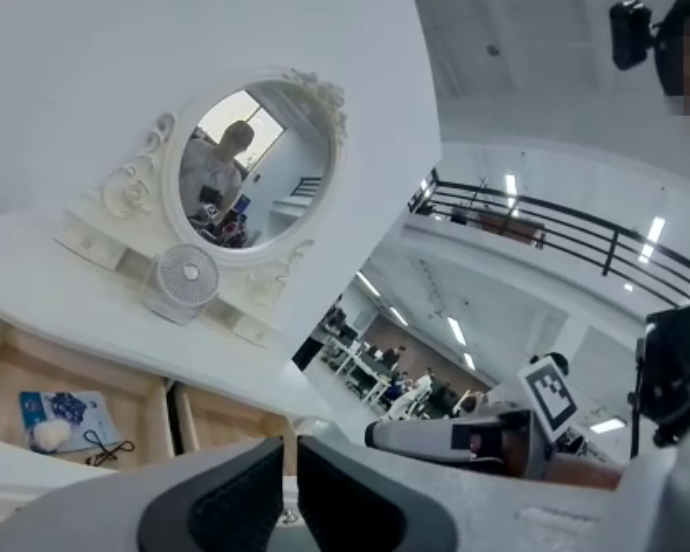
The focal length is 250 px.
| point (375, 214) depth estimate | 113.6 cm |
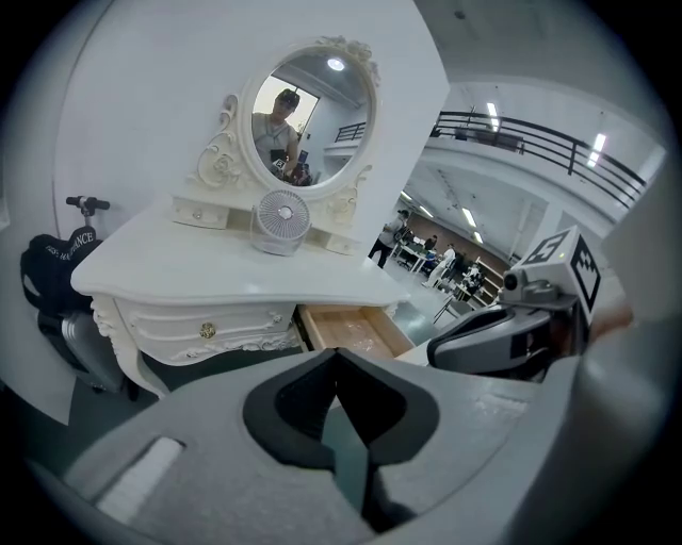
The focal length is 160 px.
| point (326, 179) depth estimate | 62.5 cm |
